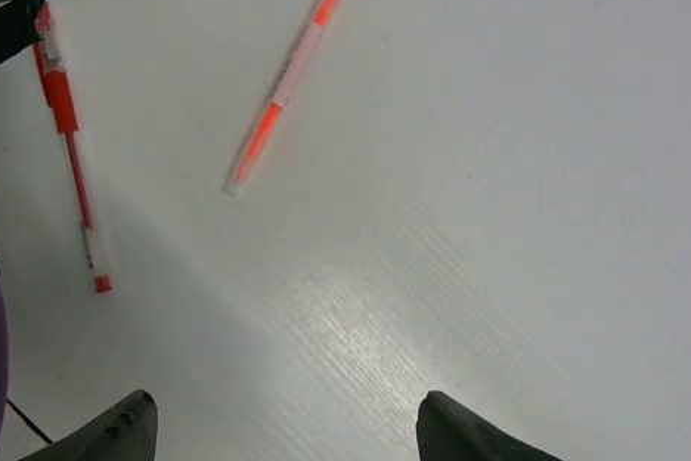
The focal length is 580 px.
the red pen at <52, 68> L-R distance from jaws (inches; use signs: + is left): 4.6
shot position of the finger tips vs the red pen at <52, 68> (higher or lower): lower
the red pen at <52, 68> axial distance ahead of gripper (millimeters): 205
